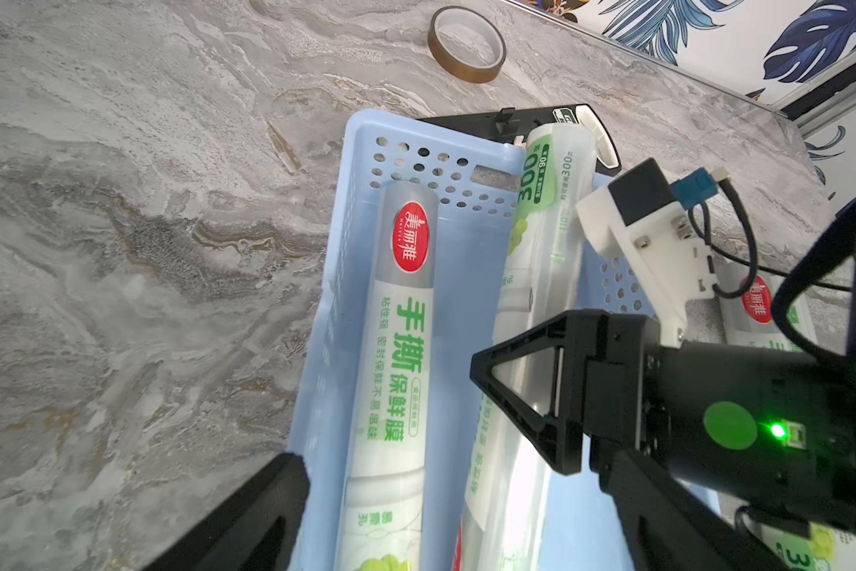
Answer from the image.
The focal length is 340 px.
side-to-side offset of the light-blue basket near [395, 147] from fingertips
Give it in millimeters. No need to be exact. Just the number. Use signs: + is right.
-46
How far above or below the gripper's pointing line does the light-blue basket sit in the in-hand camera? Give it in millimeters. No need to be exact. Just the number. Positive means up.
63
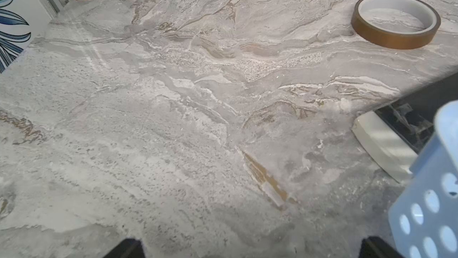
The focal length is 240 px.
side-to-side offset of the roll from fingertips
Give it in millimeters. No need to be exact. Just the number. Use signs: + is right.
150
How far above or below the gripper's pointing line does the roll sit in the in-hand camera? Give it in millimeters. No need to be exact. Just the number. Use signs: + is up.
44
